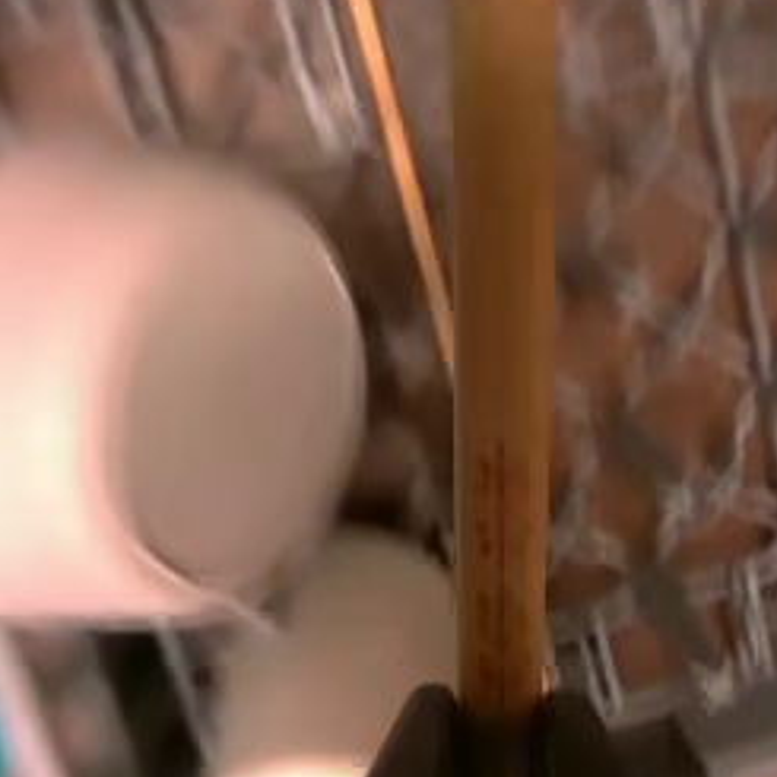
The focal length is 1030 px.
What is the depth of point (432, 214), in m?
0.30
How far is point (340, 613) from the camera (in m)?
0.27
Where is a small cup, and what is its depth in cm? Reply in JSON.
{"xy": [99, 410], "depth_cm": 18.7}
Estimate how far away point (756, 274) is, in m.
0.32
